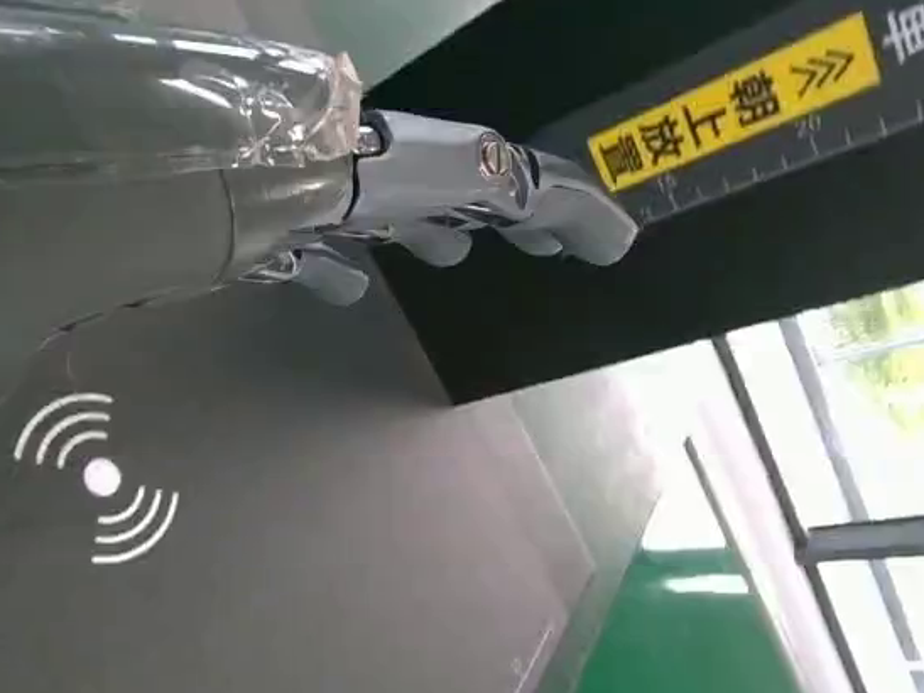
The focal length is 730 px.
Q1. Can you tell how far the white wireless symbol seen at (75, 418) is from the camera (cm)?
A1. It's roughly 21.6 cm from the lens.

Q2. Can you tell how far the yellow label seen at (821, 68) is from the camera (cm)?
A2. It's roughly 21.6 cm from the lens.

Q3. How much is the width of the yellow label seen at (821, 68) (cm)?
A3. Maybe 2.1 cm.

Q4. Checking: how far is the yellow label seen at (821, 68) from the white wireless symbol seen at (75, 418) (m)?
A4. Best guess: 0.248 m.

